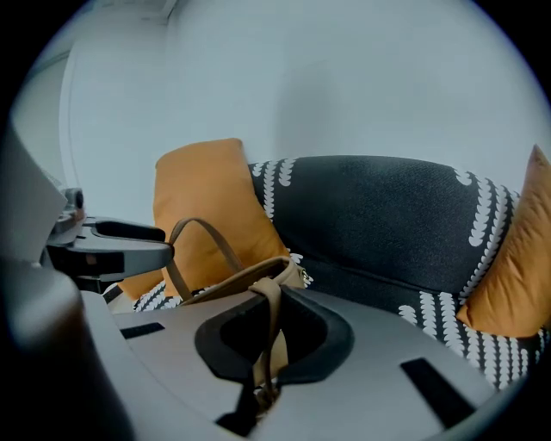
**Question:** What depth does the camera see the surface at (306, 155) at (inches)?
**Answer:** 15.9 inches.

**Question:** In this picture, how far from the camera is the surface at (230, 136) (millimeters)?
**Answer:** 582 millimeters.

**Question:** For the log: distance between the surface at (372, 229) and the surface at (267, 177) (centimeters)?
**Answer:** 36.9 centimeters.

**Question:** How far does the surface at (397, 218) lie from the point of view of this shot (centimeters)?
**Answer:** 23.6 centimeters.

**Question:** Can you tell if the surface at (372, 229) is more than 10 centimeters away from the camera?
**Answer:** Yes.

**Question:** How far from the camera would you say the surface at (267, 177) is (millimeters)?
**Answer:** 459 millimeters.

